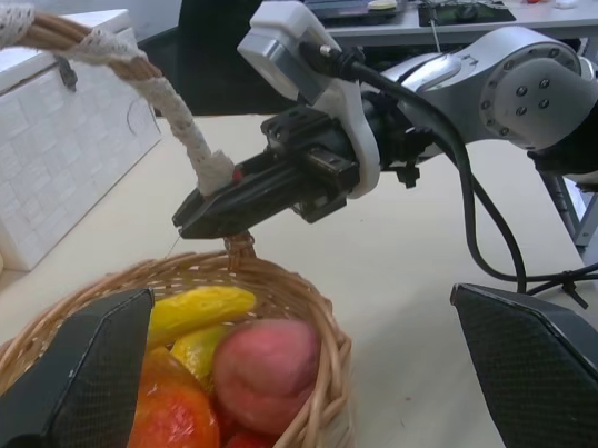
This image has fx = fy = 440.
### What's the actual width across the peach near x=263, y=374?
5.6 cm

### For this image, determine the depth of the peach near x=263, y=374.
21.8 cm

